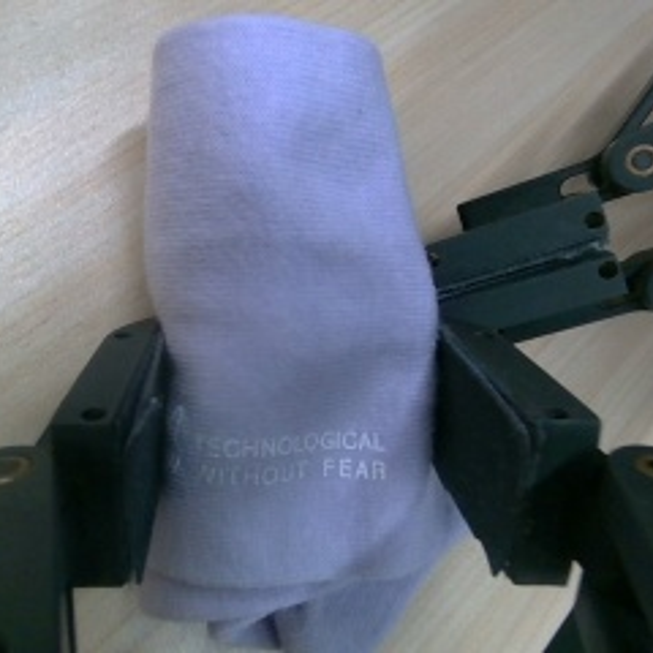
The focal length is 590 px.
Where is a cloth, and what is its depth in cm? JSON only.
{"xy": [278, 246], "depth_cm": 7.6}
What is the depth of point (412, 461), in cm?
8.3
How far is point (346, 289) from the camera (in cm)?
7.8
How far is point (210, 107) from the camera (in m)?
0.073
